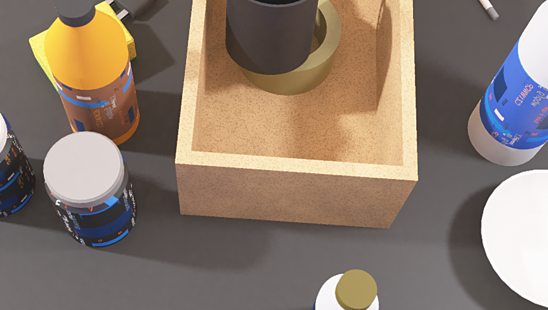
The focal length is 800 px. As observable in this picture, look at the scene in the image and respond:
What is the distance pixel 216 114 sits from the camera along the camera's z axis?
0.81m

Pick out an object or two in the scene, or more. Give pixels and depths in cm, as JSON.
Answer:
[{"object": "jar", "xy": [90, 188], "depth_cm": 64.4}, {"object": "bottle", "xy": [92, 70], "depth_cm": 65.9}]

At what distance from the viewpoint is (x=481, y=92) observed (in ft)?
2.76

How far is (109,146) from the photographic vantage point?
26.02 inches

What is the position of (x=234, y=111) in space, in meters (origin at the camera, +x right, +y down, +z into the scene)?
(-0.040, -0.044, 0.808)

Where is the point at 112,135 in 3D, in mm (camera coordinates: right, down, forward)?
(-154, -19, 765)

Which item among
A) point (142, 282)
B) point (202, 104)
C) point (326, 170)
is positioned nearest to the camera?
point (326, 170)

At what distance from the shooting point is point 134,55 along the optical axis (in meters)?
0.82

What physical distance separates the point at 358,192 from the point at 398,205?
0.154 feet

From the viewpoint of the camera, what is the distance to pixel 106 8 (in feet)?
2.65

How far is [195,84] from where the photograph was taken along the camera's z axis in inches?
26.95

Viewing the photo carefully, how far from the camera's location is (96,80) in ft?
2.19

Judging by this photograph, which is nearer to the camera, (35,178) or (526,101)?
(526,101)

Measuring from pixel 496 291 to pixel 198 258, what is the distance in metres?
0.28

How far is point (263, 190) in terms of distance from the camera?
2.291ft

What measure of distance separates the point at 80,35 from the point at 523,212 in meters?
0.45

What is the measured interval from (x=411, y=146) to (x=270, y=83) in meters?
0.19

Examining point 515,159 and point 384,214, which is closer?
point 384,214
